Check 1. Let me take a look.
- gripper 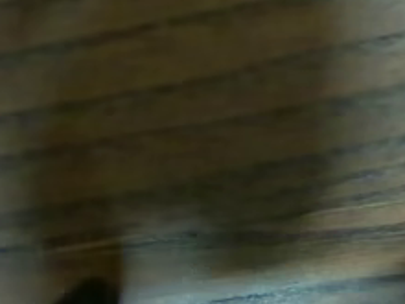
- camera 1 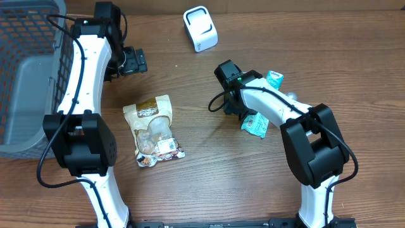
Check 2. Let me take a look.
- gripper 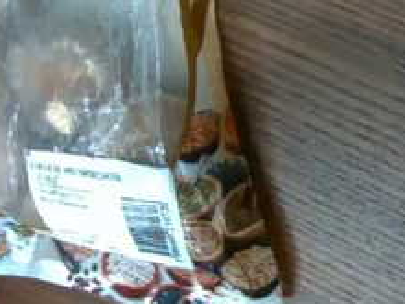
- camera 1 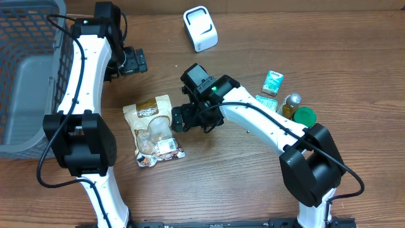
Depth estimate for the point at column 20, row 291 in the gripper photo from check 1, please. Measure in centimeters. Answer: Looks like 10.5 centimeters.
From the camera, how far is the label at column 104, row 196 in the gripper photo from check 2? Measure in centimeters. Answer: Roughly 18.5 centimeters.
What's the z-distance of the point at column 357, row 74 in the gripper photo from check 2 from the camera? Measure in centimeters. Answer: Its depth is about 16.0 centimeters.
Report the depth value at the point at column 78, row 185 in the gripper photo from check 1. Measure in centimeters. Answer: It's roughly 9.9 centimeters from the lens.
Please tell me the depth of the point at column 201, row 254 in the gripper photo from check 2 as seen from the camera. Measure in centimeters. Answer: Somewhere near 18.5 centimeters.
